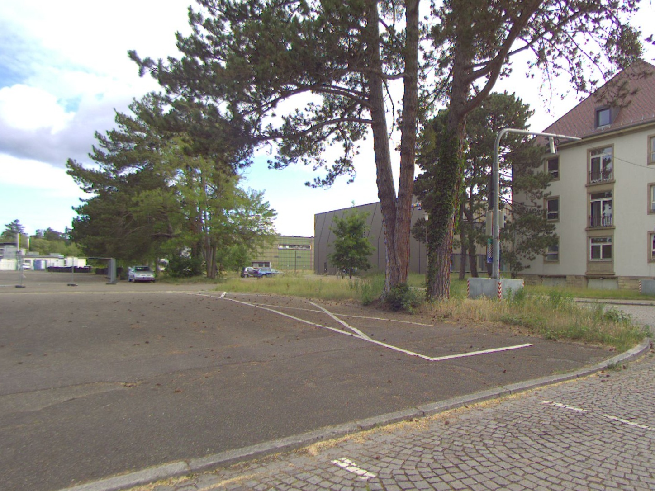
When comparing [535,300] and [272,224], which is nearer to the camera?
[535,300]

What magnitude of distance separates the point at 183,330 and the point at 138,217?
4319 cm

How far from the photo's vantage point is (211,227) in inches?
1514

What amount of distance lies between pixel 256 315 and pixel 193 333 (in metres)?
2.55

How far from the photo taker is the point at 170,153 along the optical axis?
38.9m

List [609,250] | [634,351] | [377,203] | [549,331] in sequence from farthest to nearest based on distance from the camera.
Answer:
[609,250] → [377,203] → [549,331] → [634,351]

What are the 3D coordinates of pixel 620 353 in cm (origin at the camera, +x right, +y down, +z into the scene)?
(493, 175, 724)

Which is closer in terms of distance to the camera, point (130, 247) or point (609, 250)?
point (609, 250)

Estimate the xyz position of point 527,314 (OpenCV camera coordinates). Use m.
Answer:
(4.84, 1.60, 10.50)

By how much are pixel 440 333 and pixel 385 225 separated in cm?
579

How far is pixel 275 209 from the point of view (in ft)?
137

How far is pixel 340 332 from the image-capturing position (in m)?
8.79

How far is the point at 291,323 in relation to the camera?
32.0ft

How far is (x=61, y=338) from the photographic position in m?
7.59

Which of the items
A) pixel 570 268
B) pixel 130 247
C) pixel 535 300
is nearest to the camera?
pixel 535 300

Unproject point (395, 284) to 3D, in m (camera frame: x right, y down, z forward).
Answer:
(2.06, 1.12, 13.37)

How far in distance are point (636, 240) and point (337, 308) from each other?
30622mm

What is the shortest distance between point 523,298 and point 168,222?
4290 cm

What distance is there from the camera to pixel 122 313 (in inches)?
412

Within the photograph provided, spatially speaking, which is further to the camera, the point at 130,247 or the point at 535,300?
the point at 130,247

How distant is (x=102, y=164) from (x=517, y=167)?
127 feet

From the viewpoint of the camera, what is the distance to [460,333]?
8.87m

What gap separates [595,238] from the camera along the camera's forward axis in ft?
116
